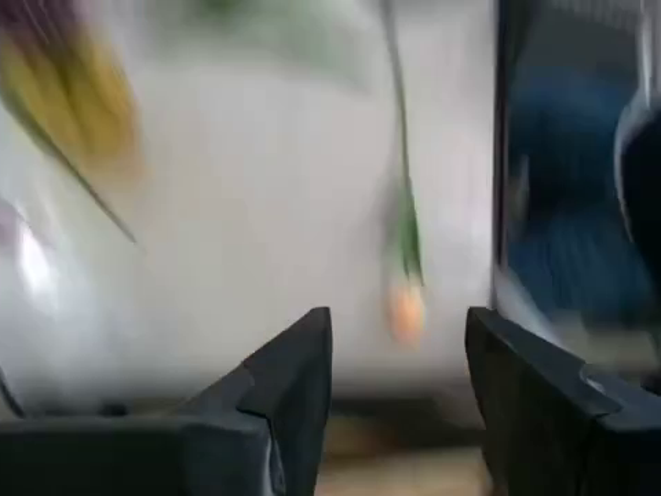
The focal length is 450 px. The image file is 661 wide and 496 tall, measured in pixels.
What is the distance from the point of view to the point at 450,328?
450 millimetres

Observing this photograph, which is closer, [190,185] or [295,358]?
[295,358]

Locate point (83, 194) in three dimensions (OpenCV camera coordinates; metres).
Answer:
(-0.175, -0.038, 0.327)

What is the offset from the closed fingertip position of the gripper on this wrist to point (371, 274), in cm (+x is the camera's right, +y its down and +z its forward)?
(2.2, 0.5, 30.7)

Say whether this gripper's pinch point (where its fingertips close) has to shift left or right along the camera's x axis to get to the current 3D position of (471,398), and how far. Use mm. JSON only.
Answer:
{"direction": "right", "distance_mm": 126}

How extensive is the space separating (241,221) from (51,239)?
5.20 inches

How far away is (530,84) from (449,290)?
27.5cm

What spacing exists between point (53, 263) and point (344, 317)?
0.748 feet

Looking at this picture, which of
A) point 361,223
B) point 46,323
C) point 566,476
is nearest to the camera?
point 566,476

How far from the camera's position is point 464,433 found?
0.434m

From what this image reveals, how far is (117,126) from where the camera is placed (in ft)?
1.106

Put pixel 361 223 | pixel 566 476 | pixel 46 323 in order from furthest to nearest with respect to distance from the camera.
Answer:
pixel 361 223, pixel 46 323, pixel 566 476

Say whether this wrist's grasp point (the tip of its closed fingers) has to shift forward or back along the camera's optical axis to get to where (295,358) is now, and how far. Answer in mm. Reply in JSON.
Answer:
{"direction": "back", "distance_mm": 31}

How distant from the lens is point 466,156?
0.462 m

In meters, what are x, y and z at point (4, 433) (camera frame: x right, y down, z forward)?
(-0.026, 0.015, 0.037)

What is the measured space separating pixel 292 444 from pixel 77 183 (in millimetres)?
319

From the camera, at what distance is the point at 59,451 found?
0.037 meters

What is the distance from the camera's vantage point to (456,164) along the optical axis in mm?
457

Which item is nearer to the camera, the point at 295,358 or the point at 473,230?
the point at 295,358

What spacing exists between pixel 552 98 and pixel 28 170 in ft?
1.777

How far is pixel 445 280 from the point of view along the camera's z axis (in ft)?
1.470

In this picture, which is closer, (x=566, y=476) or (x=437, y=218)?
(x=566, y=476)

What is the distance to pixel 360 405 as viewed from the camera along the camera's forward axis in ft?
1.287

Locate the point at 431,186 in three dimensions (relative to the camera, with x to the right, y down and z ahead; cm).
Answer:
(10.2, -6.1, 44.4)

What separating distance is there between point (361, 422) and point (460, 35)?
0.400m

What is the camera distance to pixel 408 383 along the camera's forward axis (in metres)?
0.414

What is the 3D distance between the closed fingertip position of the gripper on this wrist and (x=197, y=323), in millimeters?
276
